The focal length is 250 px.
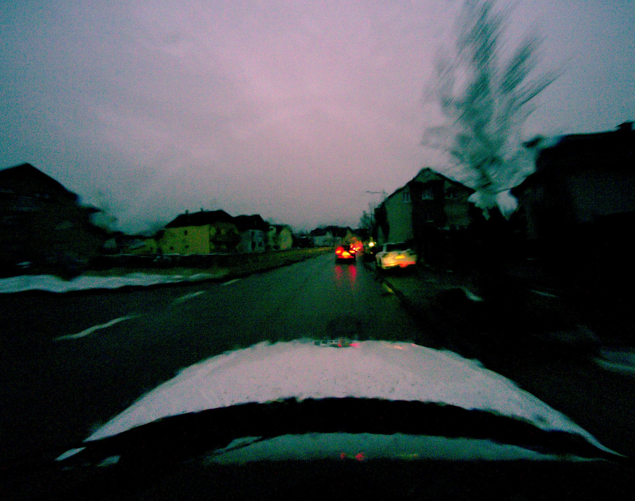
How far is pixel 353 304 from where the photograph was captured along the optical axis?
6689mm

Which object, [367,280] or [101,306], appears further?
[367,280]

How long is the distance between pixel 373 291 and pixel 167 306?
236 inches

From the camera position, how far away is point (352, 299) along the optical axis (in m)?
7.28

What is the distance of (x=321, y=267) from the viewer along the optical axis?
60.0 ft

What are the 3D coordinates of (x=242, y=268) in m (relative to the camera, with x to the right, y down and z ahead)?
(-4.16, 1.00, 14.41)

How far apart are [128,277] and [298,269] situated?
28.3 ft

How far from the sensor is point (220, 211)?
56012 mm

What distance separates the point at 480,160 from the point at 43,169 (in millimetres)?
13512

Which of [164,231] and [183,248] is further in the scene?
[183,248]

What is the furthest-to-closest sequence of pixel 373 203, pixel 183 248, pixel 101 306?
pixel 183 248, pixel 373 203, pixel 101 306

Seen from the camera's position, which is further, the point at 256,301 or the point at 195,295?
the point at 195,295

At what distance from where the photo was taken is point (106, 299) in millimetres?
7609

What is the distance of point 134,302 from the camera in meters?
7.39

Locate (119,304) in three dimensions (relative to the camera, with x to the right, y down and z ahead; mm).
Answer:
(-5298, 1431, 7146)

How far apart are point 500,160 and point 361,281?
7140mm

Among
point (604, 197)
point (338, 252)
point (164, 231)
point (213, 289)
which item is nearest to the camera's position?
point (213, 289)

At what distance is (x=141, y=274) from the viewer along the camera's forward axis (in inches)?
499

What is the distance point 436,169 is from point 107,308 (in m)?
8.58

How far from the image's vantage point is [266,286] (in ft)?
31.8

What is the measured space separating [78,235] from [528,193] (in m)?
49.7

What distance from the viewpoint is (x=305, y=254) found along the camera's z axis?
33.8 metres

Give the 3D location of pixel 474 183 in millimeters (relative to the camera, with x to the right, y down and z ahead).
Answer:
(2912, -1222, 4528)
